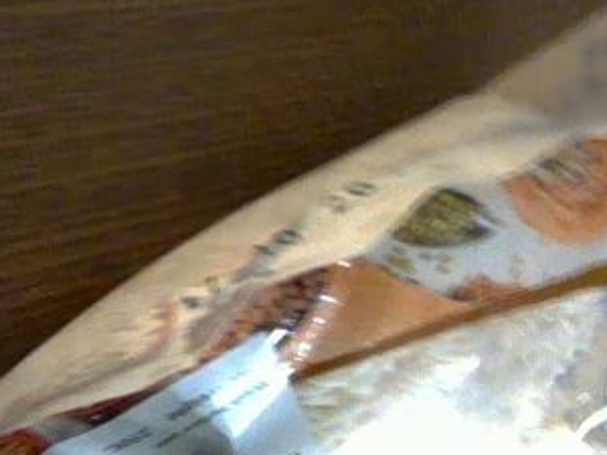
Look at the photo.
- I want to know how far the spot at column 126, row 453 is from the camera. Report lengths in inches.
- 3.4 in.
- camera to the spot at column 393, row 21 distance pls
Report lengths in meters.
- 0.107 m.
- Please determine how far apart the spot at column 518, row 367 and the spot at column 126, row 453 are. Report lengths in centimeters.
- 6.9 cm.
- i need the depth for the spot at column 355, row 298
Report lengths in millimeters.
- 97 mm.
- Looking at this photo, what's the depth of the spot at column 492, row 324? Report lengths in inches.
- 4.4 in.
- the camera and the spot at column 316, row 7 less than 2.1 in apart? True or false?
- False.
